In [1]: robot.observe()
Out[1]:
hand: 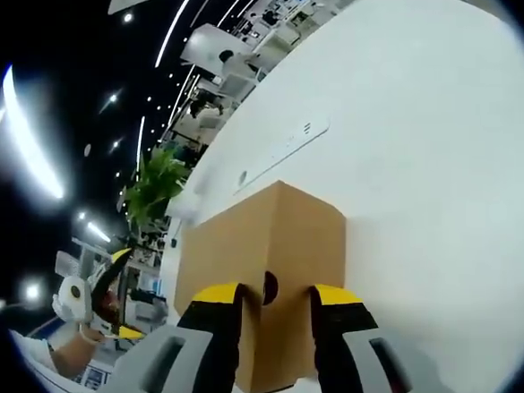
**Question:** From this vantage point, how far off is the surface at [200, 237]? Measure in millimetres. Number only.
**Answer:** 254

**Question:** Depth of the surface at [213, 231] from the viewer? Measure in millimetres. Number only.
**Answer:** 215

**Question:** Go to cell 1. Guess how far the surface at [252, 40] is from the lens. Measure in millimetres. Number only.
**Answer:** 3933

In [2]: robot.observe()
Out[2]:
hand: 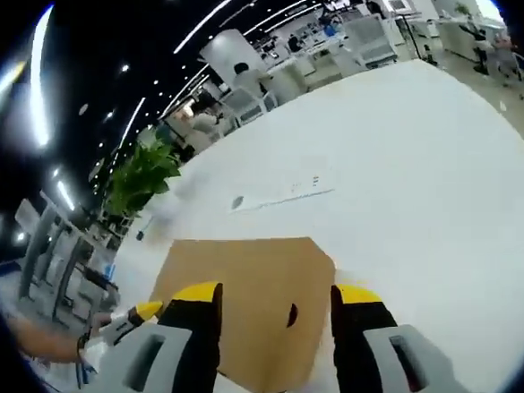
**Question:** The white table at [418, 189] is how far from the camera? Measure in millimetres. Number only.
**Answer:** 207

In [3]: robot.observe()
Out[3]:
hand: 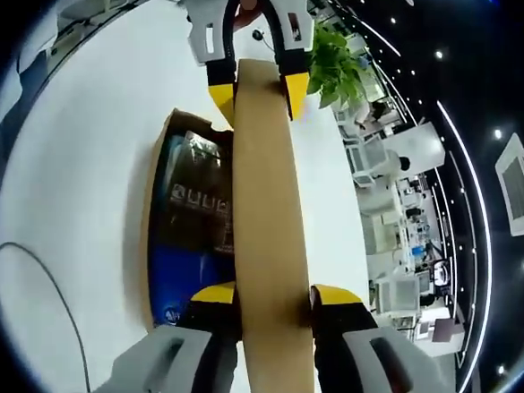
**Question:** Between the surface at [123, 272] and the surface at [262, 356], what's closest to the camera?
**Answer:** surface at [262, 356]

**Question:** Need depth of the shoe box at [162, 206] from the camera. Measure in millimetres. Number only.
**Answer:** 197

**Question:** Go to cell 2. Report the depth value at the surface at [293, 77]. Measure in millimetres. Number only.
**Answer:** 2724

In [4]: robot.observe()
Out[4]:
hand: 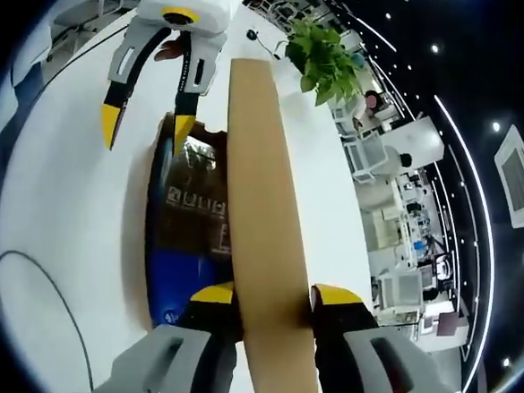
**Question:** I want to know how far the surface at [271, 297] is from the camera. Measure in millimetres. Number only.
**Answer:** 94

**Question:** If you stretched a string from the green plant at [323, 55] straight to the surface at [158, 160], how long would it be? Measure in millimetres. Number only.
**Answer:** 570

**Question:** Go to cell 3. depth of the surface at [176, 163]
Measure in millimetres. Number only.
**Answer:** 223

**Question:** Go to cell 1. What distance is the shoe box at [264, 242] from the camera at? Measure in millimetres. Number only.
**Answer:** 120

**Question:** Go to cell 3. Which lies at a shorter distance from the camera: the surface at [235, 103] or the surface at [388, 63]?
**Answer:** surface at [235, 103]

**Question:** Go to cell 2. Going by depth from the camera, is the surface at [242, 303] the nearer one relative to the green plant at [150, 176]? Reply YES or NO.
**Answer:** YES.

